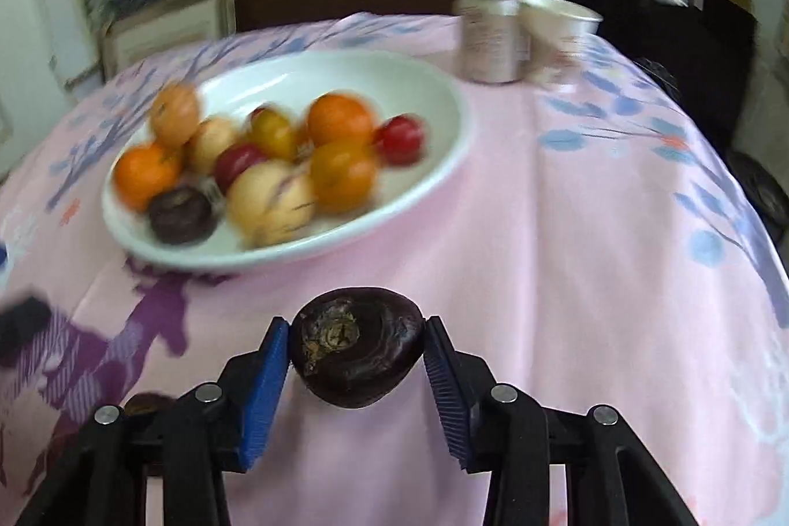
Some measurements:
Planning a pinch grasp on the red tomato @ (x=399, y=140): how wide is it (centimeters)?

2.9 centimeters.

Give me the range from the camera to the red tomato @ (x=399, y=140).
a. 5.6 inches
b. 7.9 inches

b

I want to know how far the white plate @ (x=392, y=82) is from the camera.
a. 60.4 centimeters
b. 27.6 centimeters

b

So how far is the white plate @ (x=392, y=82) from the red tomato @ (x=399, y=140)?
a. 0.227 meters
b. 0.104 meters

b

